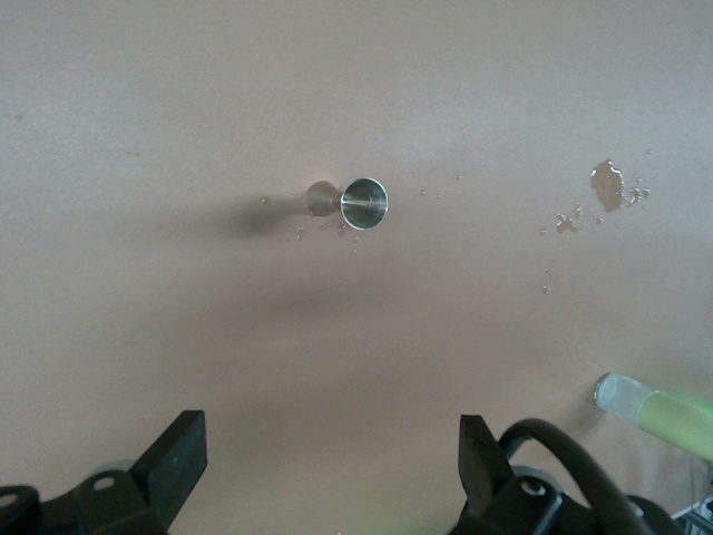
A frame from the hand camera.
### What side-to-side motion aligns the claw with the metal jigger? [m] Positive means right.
0.012

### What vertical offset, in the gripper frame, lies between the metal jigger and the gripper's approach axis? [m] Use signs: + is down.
-0.105

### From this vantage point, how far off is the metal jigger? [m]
0.410

